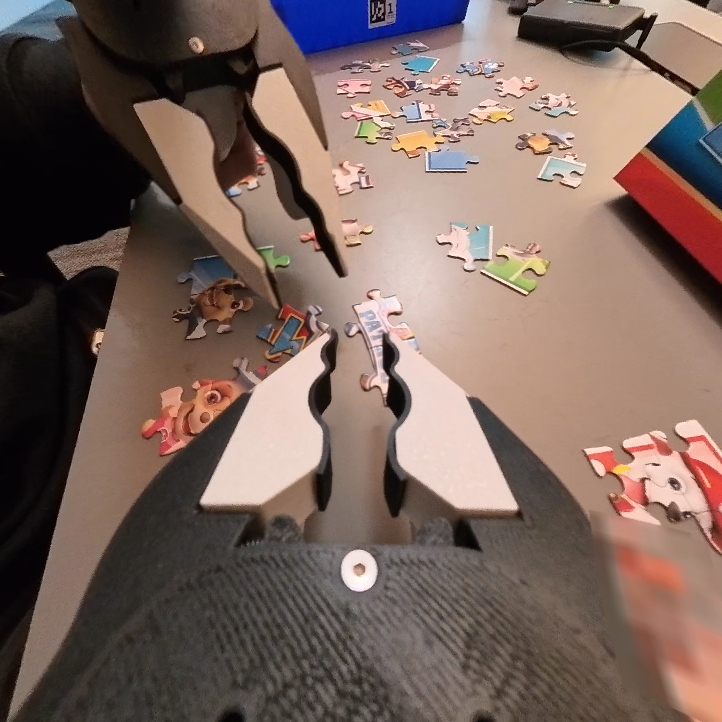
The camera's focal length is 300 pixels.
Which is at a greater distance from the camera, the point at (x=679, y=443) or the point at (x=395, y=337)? the point at (x=679, y=443)
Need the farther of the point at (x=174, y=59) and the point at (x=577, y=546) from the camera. the point at (x=174, y=59)
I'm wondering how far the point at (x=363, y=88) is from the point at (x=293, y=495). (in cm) 47 centimeters
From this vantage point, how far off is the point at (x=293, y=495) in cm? 7 centimeters
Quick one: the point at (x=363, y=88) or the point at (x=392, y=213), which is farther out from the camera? the point at (x=363, y=88)
